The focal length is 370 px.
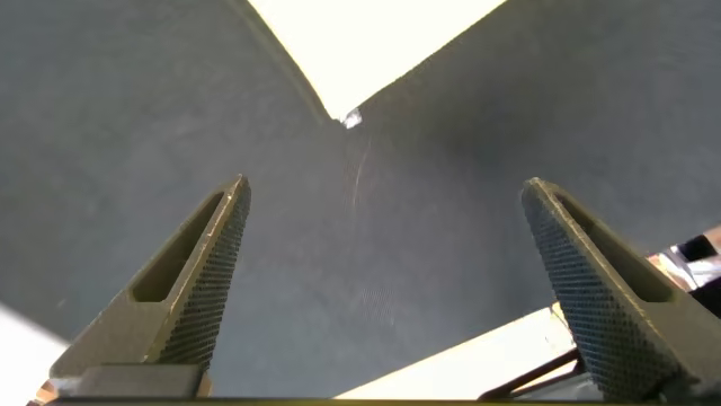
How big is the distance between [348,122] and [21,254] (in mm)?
287

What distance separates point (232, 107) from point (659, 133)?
0.834 feet

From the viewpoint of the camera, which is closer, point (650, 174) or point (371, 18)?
point (371, 18)

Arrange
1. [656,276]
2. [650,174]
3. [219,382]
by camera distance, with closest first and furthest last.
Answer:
1. [656,276]
2. [650,174]
3. [219,382]

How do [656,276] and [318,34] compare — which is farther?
[318,34]

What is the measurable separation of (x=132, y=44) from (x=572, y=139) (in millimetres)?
261

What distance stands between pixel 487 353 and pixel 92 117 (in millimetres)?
356

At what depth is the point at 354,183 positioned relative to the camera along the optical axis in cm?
24.1

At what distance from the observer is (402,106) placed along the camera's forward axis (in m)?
0.213

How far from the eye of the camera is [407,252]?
0.269m

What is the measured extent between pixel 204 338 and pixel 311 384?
0.313 meters

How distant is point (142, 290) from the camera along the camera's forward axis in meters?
0.079

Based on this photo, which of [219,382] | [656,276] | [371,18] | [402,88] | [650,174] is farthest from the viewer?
[219,382]

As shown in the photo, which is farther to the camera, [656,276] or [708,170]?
[708,170]

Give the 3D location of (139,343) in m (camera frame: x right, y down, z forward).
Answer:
(-0.039, 0.026, 0.066)

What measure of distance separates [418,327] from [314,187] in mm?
158

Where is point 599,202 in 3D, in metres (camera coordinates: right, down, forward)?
(0.164, 0.000, 0.240)

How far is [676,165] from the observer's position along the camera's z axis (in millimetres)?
224

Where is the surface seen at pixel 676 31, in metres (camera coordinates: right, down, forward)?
(0.166, -0.088, 0.185)

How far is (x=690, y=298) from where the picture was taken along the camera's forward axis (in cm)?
7.5

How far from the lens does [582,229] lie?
94 mm

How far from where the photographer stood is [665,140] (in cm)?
21.6

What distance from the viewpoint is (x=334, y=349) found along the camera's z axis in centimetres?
33.2
